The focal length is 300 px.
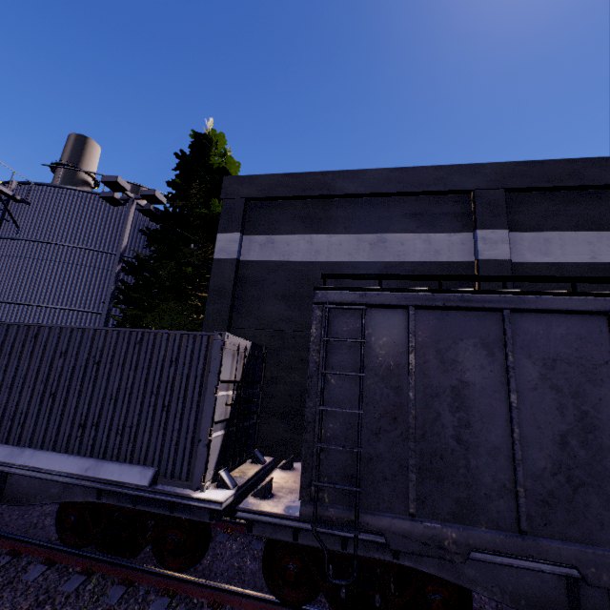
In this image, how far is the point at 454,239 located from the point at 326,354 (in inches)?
302

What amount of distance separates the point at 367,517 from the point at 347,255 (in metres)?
7.95

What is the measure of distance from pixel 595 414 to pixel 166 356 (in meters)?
6.72

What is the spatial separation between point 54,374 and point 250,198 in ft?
27.4

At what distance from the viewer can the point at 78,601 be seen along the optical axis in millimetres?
4543

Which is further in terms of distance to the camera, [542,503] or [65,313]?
[65,313]

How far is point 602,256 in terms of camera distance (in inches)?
361

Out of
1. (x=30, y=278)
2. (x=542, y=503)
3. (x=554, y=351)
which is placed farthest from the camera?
(x=30, y=278)

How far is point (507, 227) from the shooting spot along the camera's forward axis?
31.8 ft

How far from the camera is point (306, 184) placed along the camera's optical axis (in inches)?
446

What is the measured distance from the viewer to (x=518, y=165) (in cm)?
1005

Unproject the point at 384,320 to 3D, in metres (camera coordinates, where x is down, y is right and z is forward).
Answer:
(0.25, 1.26, 4.81)

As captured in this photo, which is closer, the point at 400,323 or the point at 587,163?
the point at 400,323

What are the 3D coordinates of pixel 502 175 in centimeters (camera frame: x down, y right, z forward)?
(-426, 652, 1006)

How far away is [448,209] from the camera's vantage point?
34.1ft

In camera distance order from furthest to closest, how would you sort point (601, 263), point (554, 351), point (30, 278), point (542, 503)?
point (30, 278), point (601, 263), point (554, 351), point (542, 503)

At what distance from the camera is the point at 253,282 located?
36.1 ft

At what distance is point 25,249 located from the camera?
47.9 feet

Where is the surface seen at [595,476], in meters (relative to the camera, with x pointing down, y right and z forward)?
(2.17, 3.68, 3.87)

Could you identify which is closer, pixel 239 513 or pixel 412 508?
pixel 412 508

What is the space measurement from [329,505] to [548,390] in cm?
343

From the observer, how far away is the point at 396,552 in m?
4.16

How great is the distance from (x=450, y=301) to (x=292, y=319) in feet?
20.9
